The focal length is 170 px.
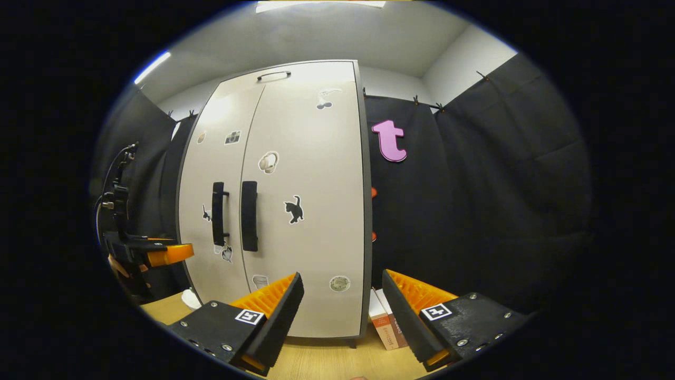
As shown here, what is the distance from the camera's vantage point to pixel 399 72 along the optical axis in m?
1.57

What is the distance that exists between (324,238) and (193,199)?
39.3 centimetres

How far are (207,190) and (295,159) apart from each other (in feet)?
0.88

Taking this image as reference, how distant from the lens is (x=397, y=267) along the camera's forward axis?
2.477ft

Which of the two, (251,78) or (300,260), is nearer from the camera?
(300,260)

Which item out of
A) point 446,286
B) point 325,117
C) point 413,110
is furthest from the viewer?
point 413,110

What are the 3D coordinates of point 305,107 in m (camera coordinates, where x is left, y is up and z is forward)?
(0.090, 0.267, 0.400)

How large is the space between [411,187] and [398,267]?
48.4cm

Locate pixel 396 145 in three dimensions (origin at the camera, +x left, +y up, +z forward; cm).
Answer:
(-34.3, 32.4, 91.2)

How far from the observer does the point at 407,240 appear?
0.79m

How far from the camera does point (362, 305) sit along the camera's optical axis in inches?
12.82

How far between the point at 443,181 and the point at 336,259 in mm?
827

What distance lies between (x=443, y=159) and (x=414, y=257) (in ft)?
2.20

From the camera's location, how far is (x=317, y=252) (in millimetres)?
341

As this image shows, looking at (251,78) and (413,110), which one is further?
(413,110)

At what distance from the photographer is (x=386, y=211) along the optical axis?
83.2cm

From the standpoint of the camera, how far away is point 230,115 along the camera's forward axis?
15.68 inches

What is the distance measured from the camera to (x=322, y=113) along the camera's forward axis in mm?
396

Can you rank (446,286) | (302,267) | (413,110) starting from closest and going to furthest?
(302,267), (446,286), (413,110)

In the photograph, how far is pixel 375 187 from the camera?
2.836 ft

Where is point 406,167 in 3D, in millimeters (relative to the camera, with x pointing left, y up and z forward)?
(-381, 167, 876)

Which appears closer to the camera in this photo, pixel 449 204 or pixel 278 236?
pixel 278 236

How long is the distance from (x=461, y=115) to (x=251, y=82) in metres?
1.21
